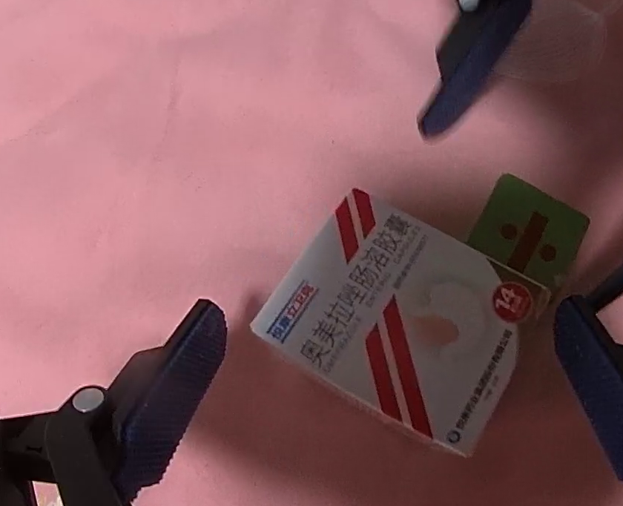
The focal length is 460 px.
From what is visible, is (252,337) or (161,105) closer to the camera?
(252,337)

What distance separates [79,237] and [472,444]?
14.8 centimetres

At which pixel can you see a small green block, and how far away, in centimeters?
[526, 235], 11.0 centimeters

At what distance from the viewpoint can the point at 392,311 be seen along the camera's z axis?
9.6 cm

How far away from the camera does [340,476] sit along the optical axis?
0.121 meters

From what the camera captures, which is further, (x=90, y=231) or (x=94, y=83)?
(x=94, y=83)

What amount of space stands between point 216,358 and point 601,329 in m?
0.094

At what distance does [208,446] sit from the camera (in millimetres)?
130

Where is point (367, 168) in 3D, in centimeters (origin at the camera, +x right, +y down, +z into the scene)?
(1.8, -2.7, 14.5)

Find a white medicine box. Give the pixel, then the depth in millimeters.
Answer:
(395, 327), 94 millimeters

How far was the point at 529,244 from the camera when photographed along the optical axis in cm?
10.9

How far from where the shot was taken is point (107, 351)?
0.144 meters

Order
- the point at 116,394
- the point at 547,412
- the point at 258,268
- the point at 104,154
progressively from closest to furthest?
the point at 116,394
the point at 547,412
the point at 258,268
the point at 104,154

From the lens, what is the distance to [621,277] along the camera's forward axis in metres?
0.098

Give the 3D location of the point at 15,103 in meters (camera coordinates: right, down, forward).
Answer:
(-0.158, -0.068, 0.192)

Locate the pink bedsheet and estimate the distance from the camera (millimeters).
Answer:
(165, 60), 176 millimeters

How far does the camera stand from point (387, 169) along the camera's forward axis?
143 mm

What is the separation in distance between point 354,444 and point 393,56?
133mm

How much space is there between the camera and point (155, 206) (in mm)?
156

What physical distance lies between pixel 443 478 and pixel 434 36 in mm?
153
